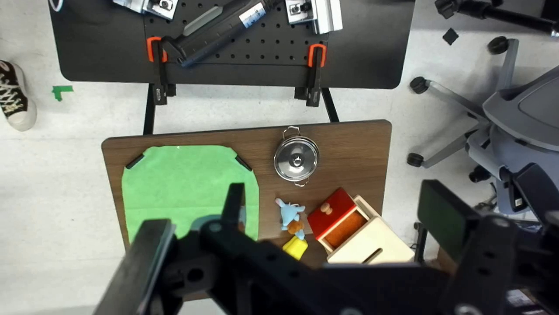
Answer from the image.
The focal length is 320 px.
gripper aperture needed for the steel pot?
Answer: Roughly 9.3 cm
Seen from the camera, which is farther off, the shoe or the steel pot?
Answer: The shoe
